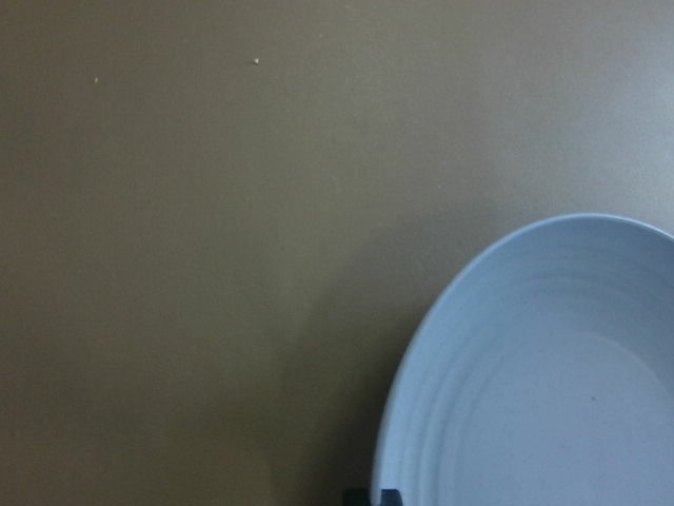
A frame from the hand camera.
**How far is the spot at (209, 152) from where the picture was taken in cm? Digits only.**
19.9

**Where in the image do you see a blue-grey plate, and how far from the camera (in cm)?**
(548, 380), 21.0 cm

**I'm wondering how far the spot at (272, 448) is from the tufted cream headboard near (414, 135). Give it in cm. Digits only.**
Tufted cream headboard not found

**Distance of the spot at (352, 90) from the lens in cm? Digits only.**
22.6

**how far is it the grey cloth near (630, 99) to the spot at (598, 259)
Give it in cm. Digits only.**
Not in this picture

